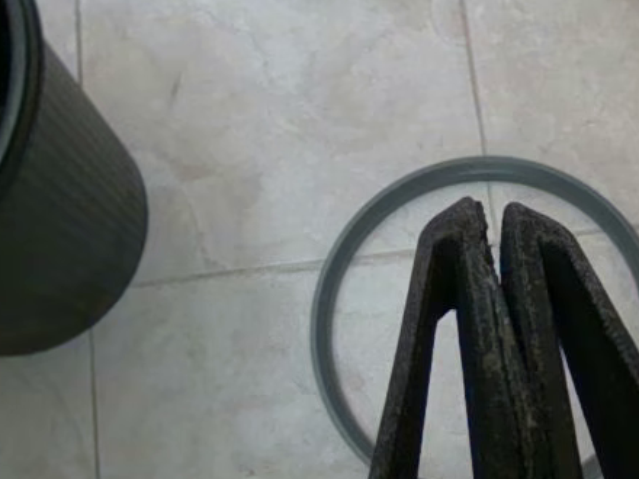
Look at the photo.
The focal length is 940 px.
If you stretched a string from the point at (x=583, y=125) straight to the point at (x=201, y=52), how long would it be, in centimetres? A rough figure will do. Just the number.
30
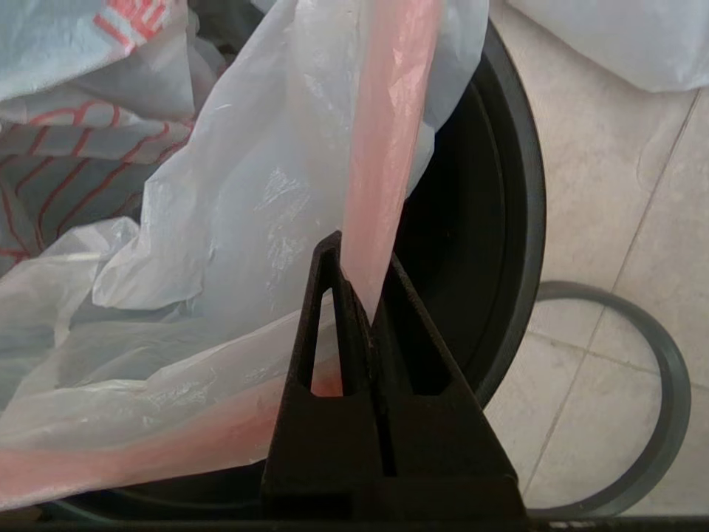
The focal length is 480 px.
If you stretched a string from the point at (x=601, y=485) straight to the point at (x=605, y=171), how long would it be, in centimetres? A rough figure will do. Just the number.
32
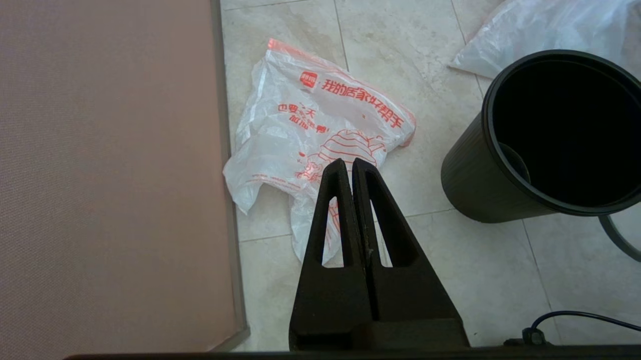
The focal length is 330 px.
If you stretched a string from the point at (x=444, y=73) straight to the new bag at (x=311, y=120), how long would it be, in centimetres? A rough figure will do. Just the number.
35
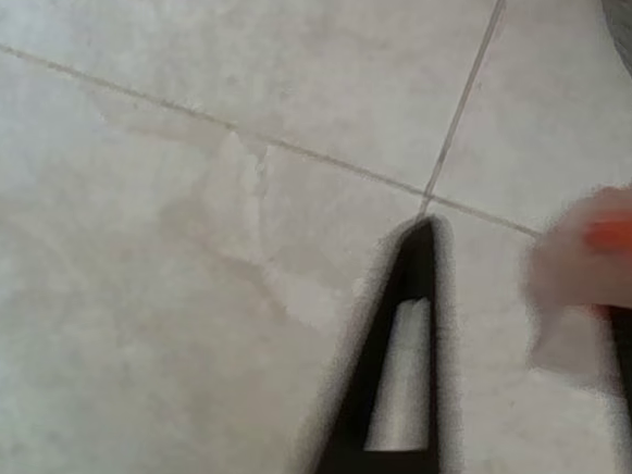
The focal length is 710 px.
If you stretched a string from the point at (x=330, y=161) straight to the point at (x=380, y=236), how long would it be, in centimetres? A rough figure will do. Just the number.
5
